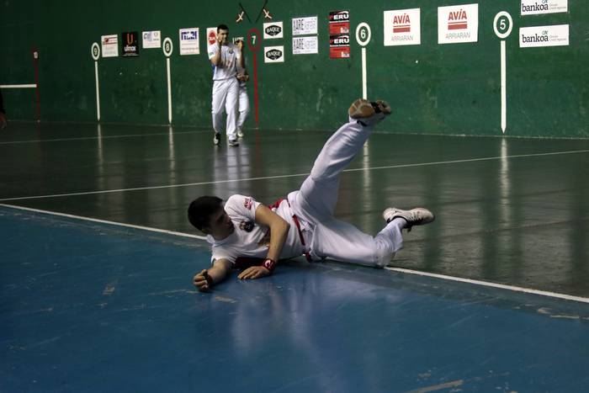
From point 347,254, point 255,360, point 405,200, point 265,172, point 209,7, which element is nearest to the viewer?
point 255,360

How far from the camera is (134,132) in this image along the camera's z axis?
2022cm

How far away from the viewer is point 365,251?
5.76 meters

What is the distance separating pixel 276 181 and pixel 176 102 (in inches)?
479

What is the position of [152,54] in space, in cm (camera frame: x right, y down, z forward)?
(-319, -320, 2269)

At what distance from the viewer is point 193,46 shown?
70.8 ft

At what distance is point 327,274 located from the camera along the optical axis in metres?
5.72

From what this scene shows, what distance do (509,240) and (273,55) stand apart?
13822 mm

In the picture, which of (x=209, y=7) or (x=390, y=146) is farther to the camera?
(x=209, y=7)

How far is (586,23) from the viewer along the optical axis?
48.5 ft

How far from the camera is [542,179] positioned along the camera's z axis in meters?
9.98

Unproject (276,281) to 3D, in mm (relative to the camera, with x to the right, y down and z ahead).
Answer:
(-101, 472, 5605)

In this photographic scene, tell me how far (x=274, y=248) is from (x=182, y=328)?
1.12 m

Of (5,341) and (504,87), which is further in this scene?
(504,87)

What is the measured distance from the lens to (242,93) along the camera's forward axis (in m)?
17.6

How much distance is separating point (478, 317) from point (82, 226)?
401cm

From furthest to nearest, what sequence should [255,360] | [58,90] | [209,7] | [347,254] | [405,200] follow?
[58,90]
[209,7]
[405,200]
[347,254]
[255,360]

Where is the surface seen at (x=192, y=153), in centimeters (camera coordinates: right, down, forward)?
(-147, -62, 1453)

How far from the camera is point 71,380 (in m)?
3.90

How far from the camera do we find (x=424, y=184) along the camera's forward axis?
982 centimetres

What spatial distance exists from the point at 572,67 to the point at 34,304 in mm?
11638

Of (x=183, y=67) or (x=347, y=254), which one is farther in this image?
(x=183, y=67)

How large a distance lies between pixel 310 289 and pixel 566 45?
35.8ft
